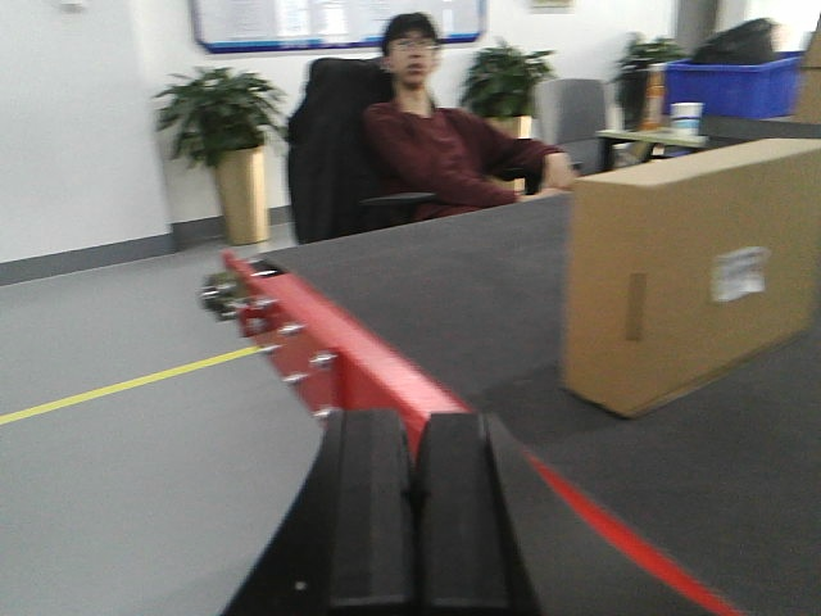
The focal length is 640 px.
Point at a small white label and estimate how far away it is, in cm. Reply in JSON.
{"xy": [742, 272], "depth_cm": 50.6}
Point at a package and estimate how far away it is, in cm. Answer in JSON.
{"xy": [693, 270], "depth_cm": 45.9}
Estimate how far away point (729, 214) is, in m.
0.472
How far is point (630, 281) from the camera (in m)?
0.437
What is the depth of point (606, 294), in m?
0.457
